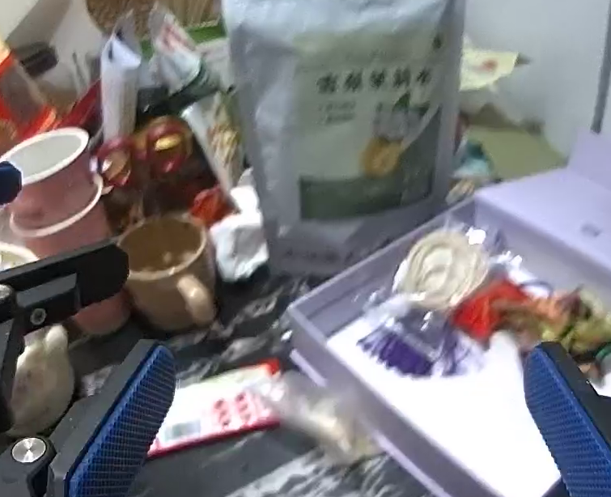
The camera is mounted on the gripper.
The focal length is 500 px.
The distance between the camera and the open box at (442, 450) comes out to 27.0 centimetres.
The distance between the camera and point (116, 33) comes out to 48.6 centimetres.
The distance between the camera and point (180, 111) comes out to 48.5 centimetres.
The distance between the camera and point (407, 37) comes out to 35.9 centimetres.
The distance between the camera and point (25, 211) comes out to 34.2 centimetres.
